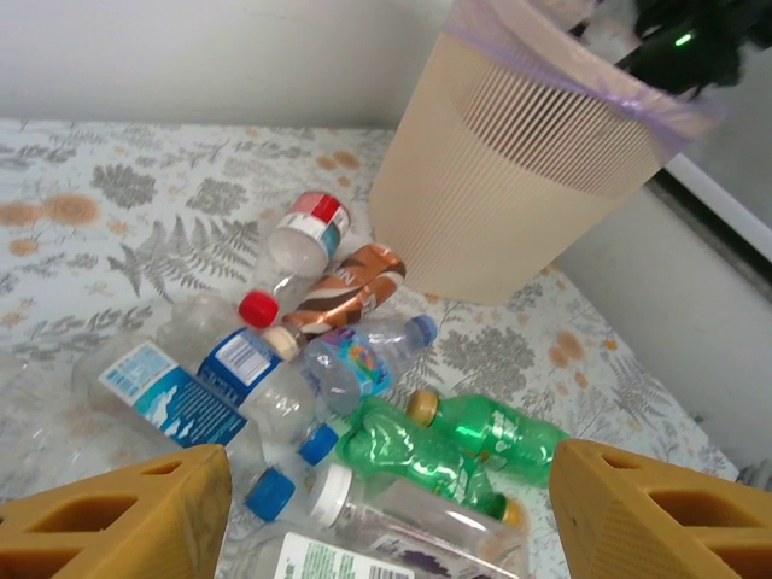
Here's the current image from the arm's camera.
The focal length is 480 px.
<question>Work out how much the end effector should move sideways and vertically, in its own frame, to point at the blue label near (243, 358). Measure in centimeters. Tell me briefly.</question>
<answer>Go 10.4 cm to the left and 12.1 cm down.</answer>
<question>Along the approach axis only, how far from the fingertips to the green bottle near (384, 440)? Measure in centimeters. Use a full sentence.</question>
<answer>For the fingertips to be even with the green bottle near (384, 440), the arm must advance 20.2 cm.</answer>
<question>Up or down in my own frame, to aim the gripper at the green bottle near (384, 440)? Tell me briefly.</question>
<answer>You'd move down.</answer>
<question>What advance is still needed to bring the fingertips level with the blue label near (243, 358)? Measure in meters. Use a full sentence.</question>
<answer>The along-axis distance from the fingertips to the blue label near (243, 358) works out to 0.219 m.</answer>
